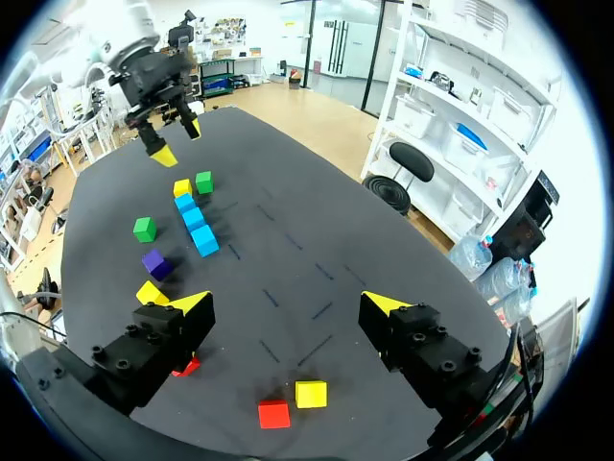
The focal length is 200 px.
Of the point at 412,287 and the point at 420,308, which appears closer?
the point at 420,308

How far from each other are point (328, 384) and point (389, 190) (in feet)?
3.663

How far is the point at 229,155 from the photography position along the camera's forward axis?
457 millimetres

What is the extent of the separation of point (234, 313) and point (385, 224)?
29.9 cm

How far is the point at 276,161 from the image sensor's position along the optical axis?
0.450 m

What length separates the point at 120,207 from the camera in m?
0.321

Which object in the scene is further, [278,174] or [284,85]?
[284,85]

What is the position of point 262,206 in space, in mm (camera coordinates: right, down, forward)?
(-56, -32, 357)

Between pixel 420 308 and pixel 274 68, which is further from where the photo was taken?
pixel 274 68

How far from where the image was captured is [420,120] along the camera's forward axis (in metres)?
1.017

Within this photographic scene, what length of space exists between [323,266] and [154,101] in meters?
0.351

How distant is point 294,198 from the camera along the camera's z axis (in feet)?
1.236

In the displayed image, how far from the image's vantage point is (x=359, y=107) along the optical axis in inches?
120.88

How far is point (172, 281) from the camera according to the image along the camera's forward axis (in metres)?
0.248

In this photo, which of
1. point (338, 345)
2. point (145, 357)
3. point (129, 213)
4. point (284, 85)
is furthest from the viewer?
point (284, 85)

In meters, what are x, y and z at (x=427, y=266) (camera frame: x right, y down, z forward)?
(0.239, 0.076, 0.302)

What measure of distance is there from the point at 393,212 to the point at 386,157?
4.069 feet

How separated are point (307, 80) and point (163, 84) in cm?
453.4

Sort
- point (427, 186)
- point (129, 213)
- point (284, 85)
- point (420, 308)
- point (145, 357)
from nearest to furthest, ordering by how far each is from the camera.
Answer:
point (145, 357) → point (420, 308) → point (129, 213) → point (427, 186) → point (284, 85)

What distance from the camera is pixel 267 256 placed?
0.294m

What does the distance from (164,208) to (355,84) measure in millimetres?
3960

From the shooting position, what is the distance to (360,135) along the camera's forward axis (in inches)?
89.20

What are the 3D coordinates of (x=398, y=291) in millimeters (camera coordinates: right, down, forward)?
(161, 104, 271)
